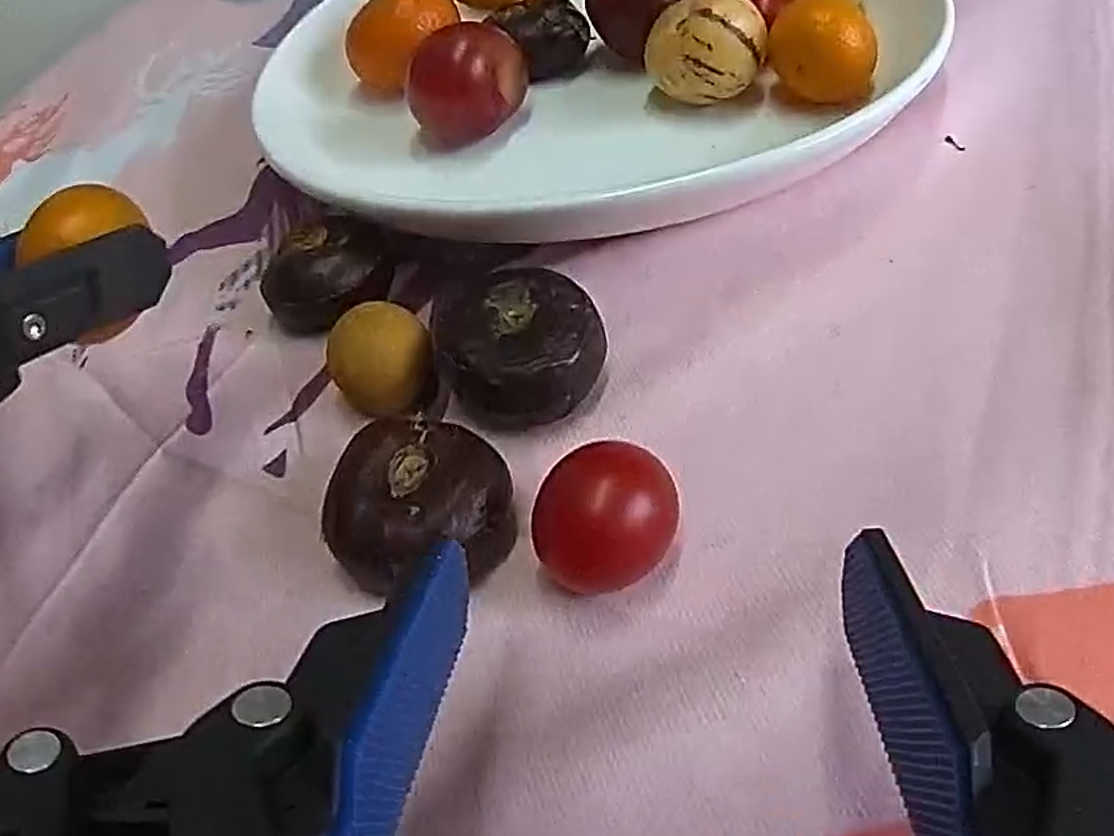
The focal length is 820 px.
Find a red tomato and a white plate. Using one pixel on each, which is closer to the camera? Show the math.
Red tomato: at (604, 504), depth ~ 15.3 cm
White plate: at (597, 155), depth ~ 25.7 cm
Compare the depths: 15.3 < 25.7
Answer: red tomato
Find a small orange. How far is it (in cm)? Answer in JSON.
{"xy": [820, 35], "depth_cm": 24.2}
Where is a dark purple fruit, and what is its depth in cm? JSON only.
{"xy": [412, 480], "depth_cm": 16.5}
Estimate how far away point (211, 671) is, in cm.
15.4
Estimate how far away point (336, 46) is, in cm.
31.3
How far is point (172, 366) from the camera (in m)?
0.225
